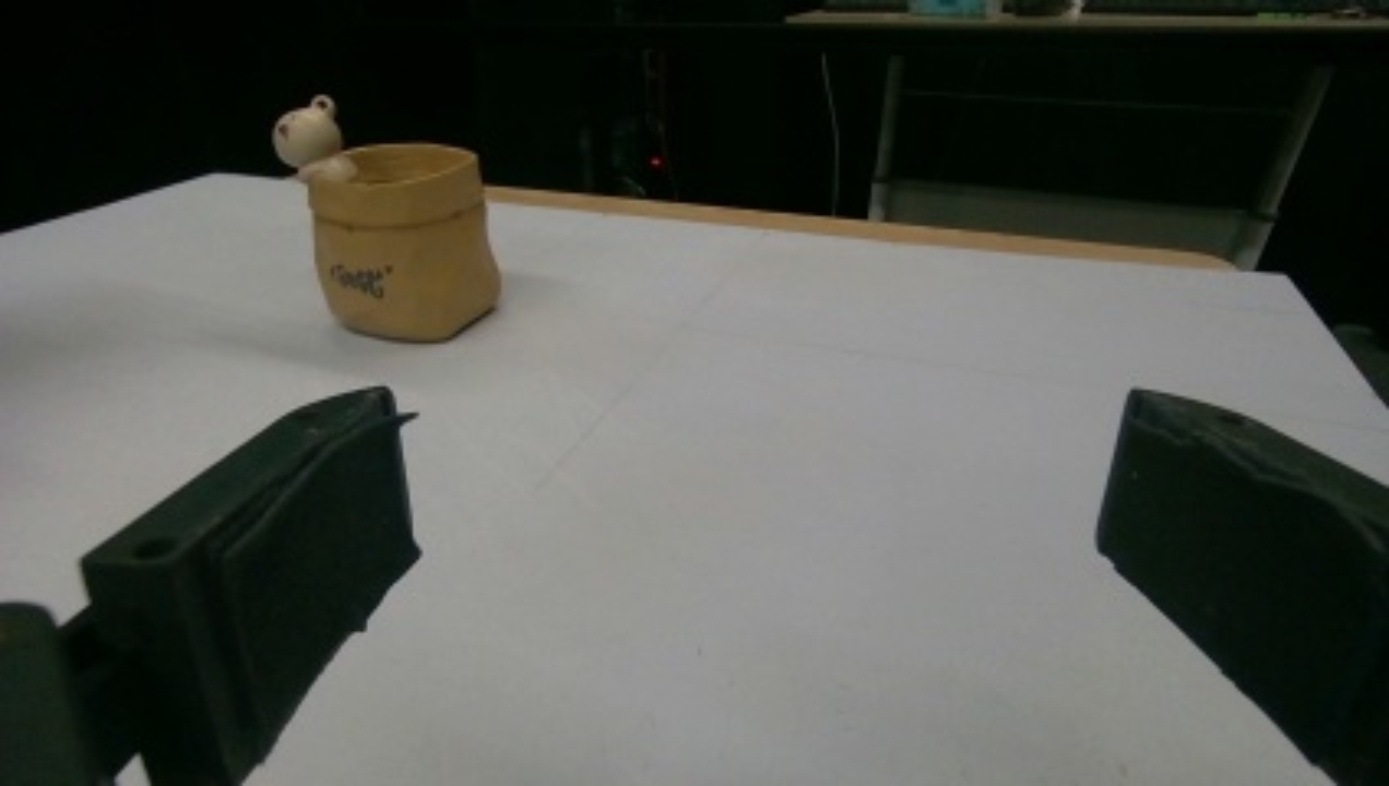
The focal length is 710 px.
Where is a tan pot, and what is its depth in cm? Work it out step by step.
Position in the image: (401, 250)
Endpoints: (314, 252), (487, 234)
Size in pixels = √((487 - 314)² + (252 - 234)²) = 174 px
True size ≈ 7.8 cm
Depth = focal length × true size / size in pixels = 710 × 7.8 / 174 = 31.8 cm
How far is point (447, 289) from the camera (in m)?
0.33
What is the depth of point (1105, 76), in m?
1.46
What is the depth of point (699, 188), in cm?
203.5
